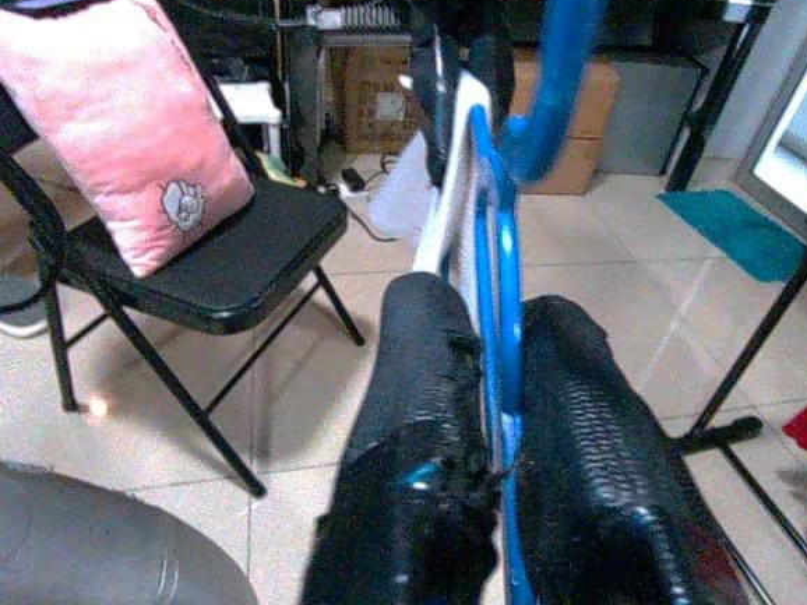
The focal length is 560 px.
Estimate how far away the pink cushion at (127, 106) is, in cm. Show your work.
Real size ~ 22.3 cm
Edges: (57, 153), (191, 64)
Apparent size = sqrt((191 - 57)**2 + (153 - 64)**2) = 161 px
Distance from the camera = focal length * real size / apparent size = 560 * 22.3 / 161 = 77.6 cm
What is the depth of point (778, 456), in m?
1.168
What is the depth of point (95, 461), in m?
1.006
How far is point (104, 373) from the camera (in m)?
1.168
